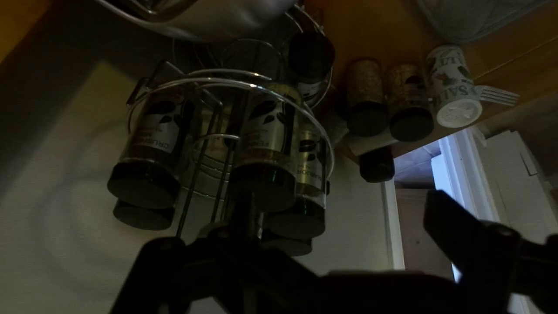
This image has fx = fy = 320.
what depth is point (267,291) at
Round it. Approx. 9 cm
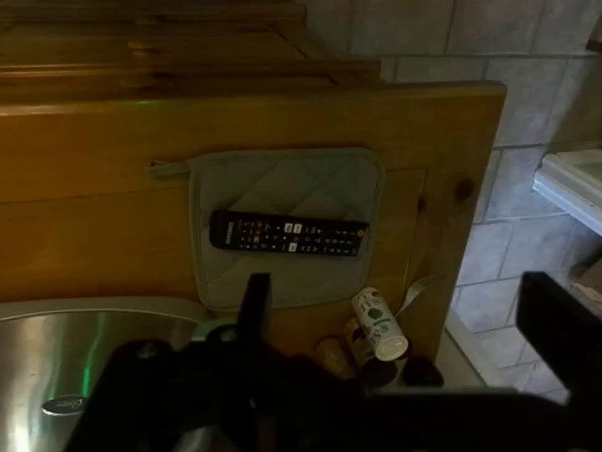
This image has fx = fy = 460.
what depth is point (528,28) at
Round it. Approx. 136 cm
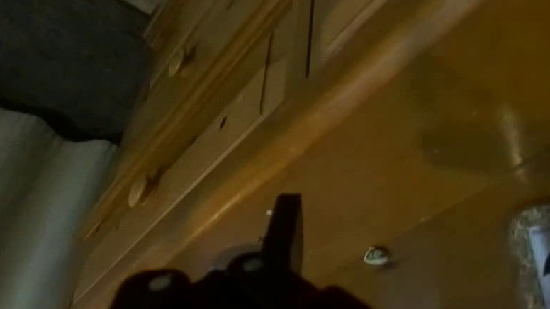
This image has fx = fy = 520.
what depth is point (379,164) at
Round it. Approx. 23 cm
